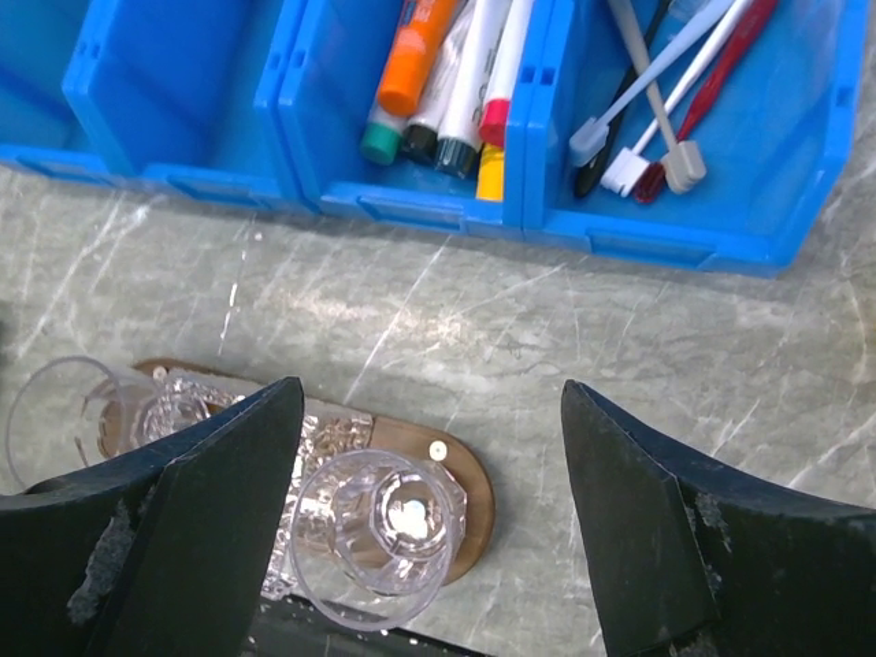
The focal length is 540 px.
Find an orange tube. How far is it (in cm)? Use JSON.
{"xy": [424, 23], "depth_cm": 38.8}
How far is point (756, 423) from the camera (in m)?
0.335
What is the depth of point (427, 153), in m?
0.390
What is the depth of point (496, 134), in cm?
35.6
